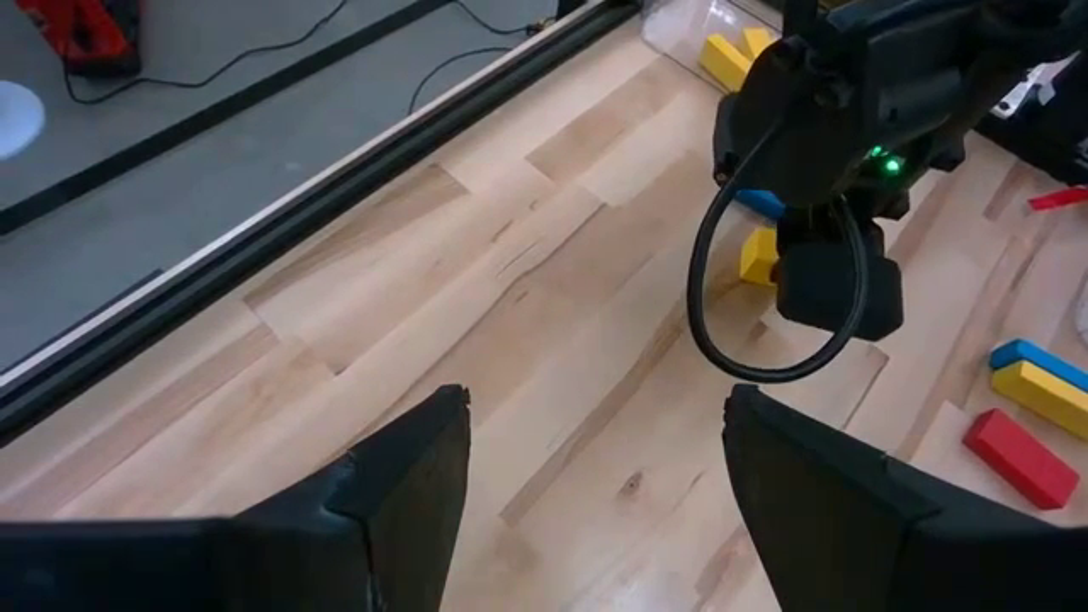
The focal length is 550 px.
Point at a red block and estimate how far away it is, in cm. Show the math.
Location: (1014, 453)
Edges: (1006, 478), (1038, 441)
Apparent size = sqrt((1038 - 1006)^2 + (478 - 441)^2) = 49 px
Real size ≈ 3.3 cm
Depth = focal length * real size / apparent size = 550 * 3.3 / 49 = 37.0 cm
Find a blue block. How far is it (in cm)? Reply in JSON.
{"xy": [1014, 351], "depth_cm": 38.2}
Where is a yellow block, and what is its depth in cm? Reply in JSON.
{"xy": [1025, 383], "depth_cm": 37.1}
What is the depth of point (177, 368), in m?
0.339
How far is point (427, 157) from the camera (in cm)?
43.4
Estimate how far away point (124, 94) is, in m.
1.525
